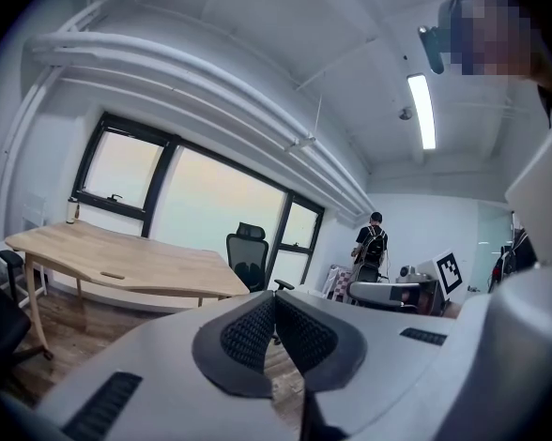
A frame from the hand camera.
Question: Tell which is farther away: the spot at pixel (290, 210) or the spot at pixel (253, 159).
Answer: Looks like the spot at pixel (290, 210).

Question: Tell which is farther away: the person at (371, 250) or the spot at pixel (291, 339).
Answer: Looks like the person at (371, 250).

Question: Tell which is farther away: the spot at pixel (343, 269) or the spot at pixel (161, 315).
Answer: Looks like the spot at pixel (343, 269).

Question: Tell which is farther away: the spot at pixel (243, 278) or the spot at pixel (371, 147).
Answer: Looks like the spot at pixel (371, 147).

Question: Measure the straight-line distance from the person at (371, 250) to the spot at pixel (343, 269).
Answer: Approximately 0.57 metres.

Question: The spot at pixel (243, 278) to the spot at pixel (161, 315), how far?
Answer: Around 0.91 metres, point to point.

